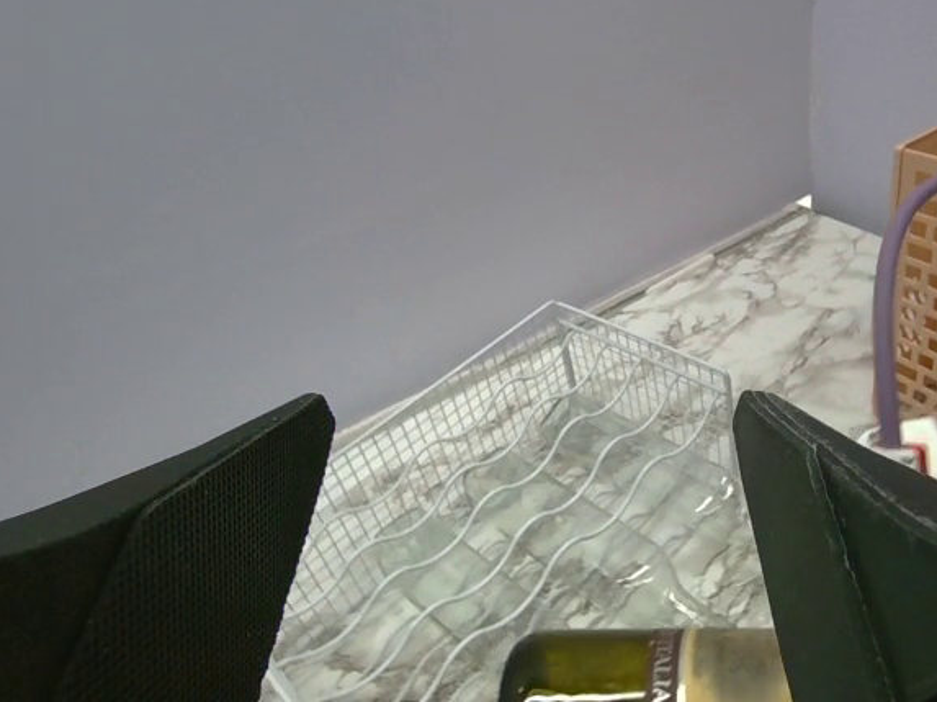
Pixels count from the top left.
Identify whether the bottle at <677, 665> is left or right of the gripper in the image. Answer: Pretty sure it's right.
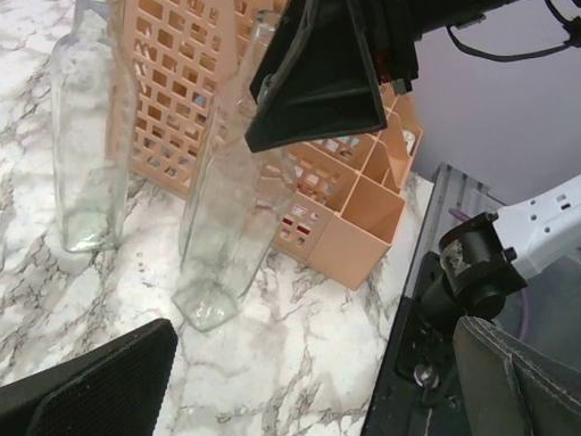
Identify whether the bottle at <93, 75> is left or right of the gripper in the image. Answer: Pretty sure it's left.
